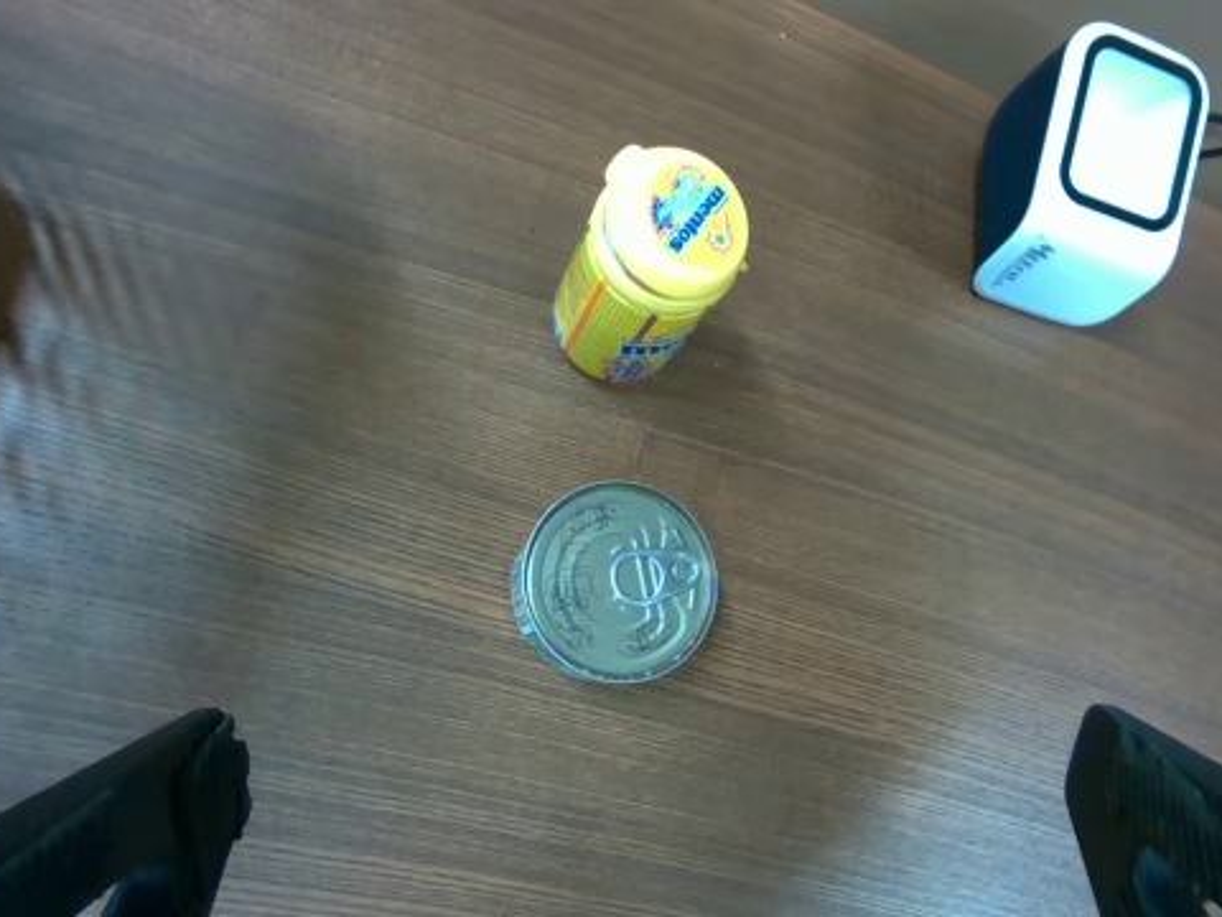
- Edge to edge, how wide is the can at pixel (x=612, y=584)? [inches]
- I'd estimate 3.1 in.
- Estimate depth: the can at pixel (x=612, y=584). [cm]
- It's roughly 30.6 cm from the lens.
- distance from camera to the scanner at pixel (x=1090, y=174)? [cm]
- Its depth is about 39.6 cm.
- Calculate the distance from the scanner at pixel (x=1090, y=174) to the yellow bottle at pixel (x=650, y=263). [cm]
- Roughly 25.4 cm in a straight line.
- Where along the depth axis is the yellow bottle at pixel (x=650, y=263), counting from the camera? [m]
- 0.275 m.
